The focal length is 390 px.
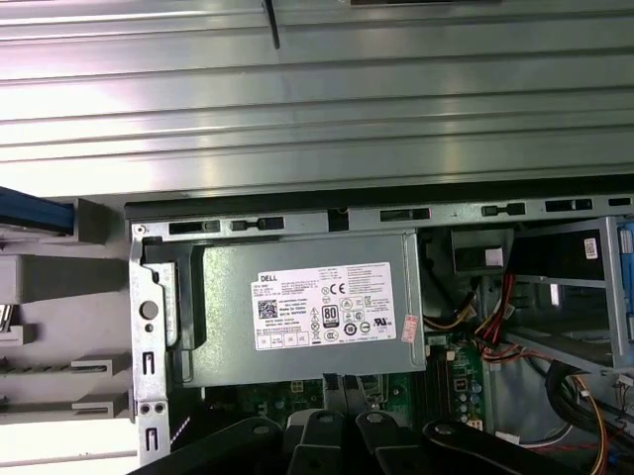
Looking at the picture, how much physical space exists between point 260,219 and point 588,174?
0.355m

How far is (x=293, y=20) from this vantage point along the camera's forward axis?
0.387m

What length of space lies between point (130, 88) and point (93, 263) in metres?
0.179

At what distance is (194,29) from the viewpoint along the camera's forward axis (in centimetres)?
38.4

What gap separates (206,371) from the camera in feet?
0.695

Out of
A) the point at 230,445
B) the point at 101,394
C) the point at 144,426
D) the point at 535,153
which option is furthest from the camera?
the point at 535,153

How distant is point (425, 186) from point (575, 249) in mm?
118

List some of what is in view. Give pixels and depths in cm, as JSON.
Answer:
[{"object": "disk", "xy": [35, 212], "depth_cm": 28.3}]

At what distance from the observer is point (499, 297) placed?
13.84 inches

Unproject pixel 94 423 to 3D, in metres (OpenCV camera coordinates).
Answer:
(-0.208, 0.169, 0.362)

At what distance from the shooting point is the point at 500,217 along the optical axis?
0.695ft

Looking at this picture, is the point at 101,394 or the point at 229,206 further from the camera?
the point at 101,394

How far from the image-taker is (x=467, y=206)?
0.211 meters

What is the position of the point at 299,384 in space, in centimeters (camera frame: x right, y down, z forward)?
(-1.5, 12.4, 34.2)

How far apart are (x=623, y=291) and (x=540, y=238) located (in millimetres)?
78

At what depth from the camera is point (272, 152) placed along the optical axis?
0.380 meters

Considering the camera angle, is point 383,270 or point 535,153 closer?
point 383,270

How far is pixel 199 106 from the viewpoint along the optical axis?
1.248 feet
